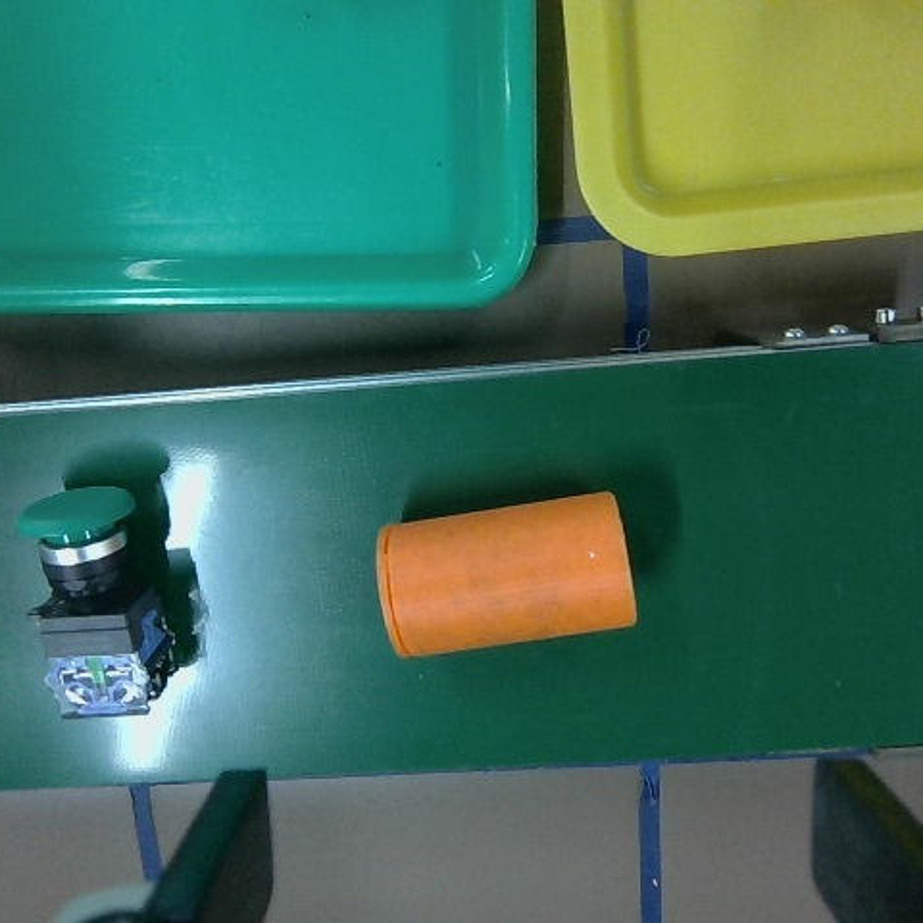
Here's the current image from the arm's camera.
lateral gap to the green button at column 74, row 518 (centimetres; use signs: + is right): -15
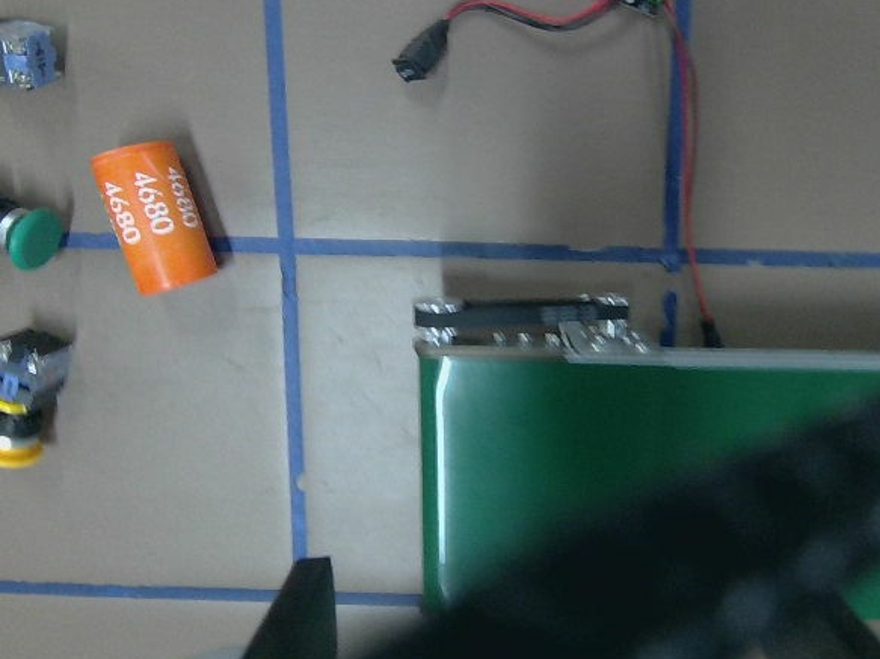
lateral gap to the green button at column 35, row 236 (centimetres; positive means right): -28
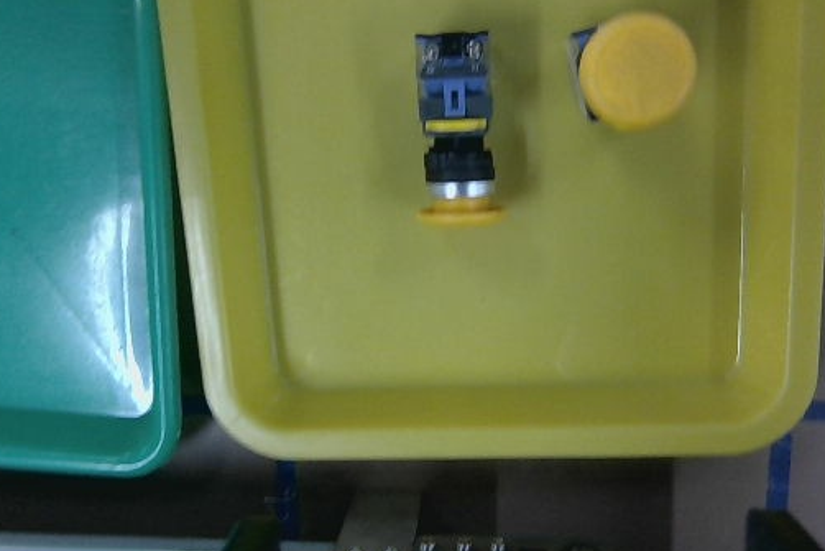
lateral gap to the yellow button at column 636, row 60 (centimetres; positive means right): 5
